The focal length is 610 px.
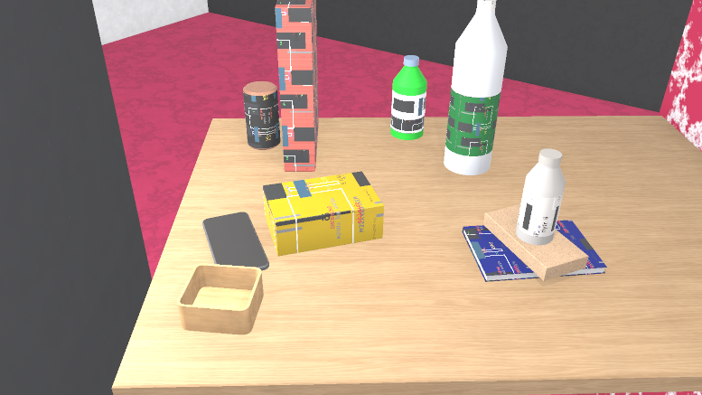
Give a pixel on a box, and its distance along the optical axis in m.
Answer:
[298, 72], 1.044 m

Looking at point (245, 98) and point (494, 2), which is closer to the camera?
point (494, 2)

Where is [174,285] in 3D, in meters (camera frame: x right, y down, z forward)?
(-0.250, 0.125, 0.869)

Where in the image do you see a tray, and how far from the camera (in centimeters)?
(220, 294), 84.9 centimeters

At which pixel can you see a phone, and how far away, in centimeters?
(235, 241), 94.4 centimeters

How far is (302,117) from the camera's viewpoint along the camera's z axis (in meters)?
1.09

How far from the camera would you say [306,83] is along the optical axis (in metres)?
1.05

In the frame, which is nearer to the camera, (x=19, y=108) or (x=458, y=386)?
(x=458, y=386)

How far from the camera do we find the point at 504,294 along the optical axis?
858mm

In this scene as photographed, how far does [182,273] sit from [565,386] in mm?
539

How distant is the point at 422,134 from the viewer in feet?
4.19

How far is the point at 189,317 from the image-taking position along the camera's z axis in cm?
78.0

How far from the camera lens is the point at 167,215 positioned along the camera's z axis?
106.18 inches

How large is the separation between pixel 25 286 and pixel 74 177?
25.3 cm

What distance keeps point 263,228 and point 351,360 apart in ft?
1.03

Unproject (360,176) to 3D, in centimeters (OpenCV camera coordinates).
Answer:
(1.6, -3.4, 100.8)

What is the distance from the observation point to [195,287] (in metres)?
0.84

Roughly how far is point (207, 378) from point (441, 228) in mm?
447

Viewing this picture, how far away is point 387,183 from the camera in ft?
3.65
